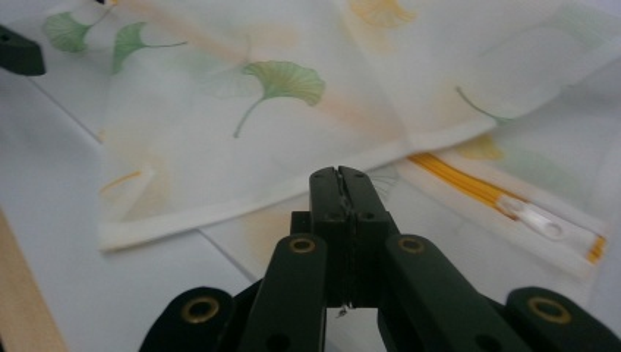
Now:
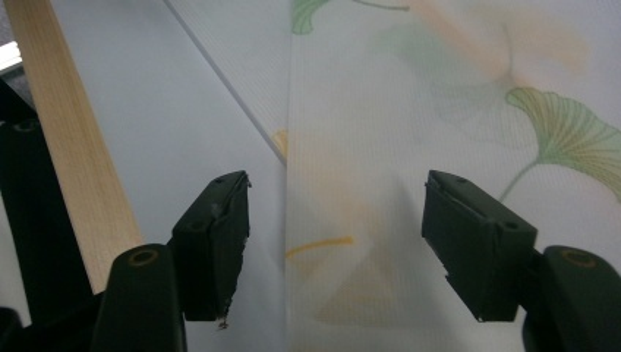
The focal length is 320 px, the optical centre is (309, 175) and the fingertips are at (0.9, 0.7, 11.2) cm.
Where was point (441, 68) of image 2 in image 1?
[205, 67]
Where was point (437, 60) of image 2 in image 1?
[203, 64]
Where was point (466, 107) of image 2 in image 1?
[218, 83]
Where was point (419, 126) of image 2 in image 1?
[189, 101]
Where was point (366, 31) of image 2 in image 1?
[159, 61]
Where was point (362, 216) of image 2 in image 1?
[147, 158]
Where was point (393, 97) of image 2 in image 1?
[174, 91]
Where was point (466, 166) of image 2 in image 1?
[216, 114]
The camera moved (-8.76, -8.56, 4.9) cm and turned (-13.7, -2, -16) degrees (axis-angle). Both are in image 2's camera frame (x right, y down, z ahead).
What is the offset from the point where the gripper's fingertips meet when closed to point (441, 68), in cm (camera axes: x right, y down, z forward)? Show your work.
Same point in image 1: (205, 67)
Lens distortion: small
Corrected for the turn = (205, 67) rotated by (13.7, 2, 16) degrees = (254, -53)
Shift in x = 254 − 441 = -187 px
Pixels from centre = 254 − 309 = -55 px
Depth = (focal length × move right − pixels from centre × move ahead) / shift = (320 × (-8.76) − (-55) × 4.9) / (-187) = (-2803.2 − (-269.5)) / (-187) = -2533.7 / (-187) = 13.5 cm
Right of the camera = (x − centre x) × depth / focal length = (441 − 309) × 13.5 / 320 = 5.6 cm
Down from the camera = (y − centre y) × depth / focal length = (68 − 175) × 13.5 / 320 = -4.5 cm
Offset = (right, down, depth) − fingertips = (5.6, -4.5, 13.5) − (0.9, 0.7, 11.2) = (4.7, -5.2, 2.3) cm
Between the fingers? no
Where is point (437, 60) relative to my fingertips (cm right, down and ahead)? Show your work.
Same point in image 1: (203, 64)
Lens distortion: small
Corrected for the turn = (203, 64) rotated by (13.7, 2, 16) degrees = (252, -57)
Shift in x = 252 − 437 = -185 px
Pixels from centre = 252 − 309 = -57 px
Depth = (focal length × move right − pixels from centre × move ahead) / shift = (320 × (-8.76) − (-57) × 4.9) / (-185) = (-2803.2 − (-279.3)) / (-185) = -2523.9 / (-185) = 13.6 cm
Right of the camera = (x − centre x) × depth / focal length = (437 − 309) × 13.6 / 320 = 5.4 cm
Down from the camera = (y − centre y) × depth / focal length = (60 − 175) × 13.6 / 320 = -4.9 cm
Offset = (right, down, depth) − fingertips = (5.4, -4.9, 13.6) − (0.9, 0.7, 11.2) = (4.5, -5.6, 2.4) cm
Between the fingers? no
